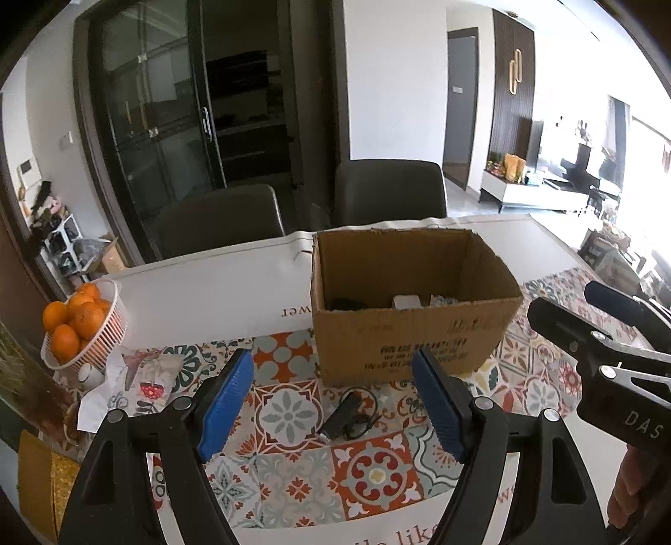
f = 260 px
What's the range from the camera to pixel column 167, row 209? Answer in mm. Reply in plain English. -> 605mm from the camera.
depth from camera for pixel column 134, row 415
Answer in mm. Reply in plain English. -> The depth is 236mm.
Find the depth of pixel column 411, row 340. Answer in mm. Reply in plain English. -> 260mm, roughly.
Straight-line distance, pixel column 411, row 340 to pixel column 167, row 209? Answer in mm. Reply in plain English. -> The distance is about 708mm.
pixel column 212, row 398 or pixel column 483, row 134 nearer to camera
Reply in plain English. -> Going with pixel column 212, row 398.
Quick one: pixel column 167, row 113 or pixel column 202, row 278, which is farther out from the camera? Reply in plain English. -> Pixel column 167, row 113 is the farther one.
